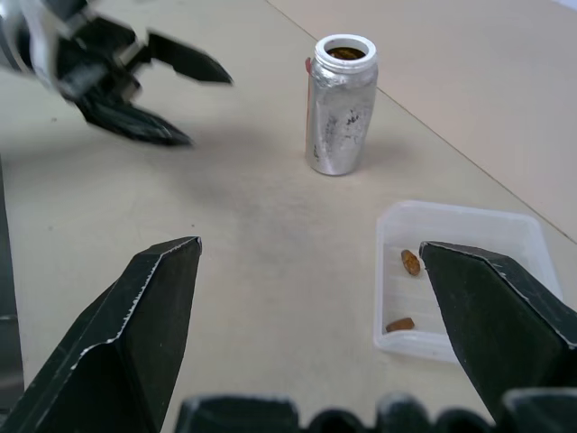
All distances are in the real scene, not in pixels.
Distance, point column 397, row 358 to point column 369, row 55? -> 21.9 cm
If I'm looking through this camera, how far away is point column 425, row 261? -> 10.2 cm
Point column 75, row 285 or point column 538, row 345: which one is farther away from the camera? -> Point column 75, row 285
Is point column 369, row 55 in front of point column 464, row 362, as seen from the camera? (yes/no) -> No
